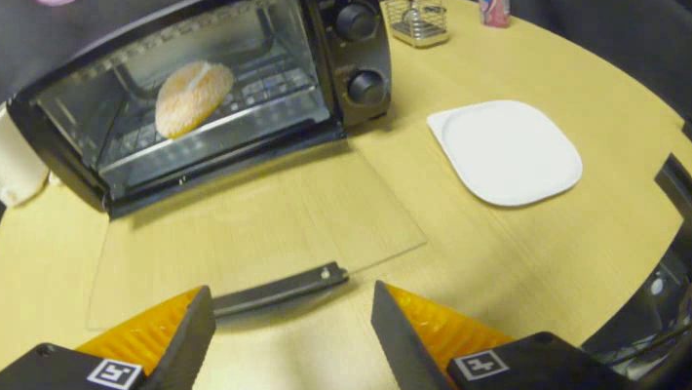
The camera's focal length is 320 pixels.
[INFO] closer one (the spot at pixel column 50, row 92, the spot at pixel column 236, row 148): the spot at pixel column 50, row 92
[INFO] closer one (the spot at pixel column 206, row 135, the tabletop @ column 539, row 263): the tabletop @ column 539, row 263
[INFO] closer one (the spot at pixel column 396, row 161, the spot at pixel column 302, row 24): the spot at pixel column 302, row 24
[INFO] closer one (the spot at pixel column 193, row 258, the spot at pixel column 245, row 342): the spot at pixel column 245, row 342
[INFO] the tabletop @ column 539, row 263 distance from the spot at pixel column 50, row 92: 42.4 centimetres
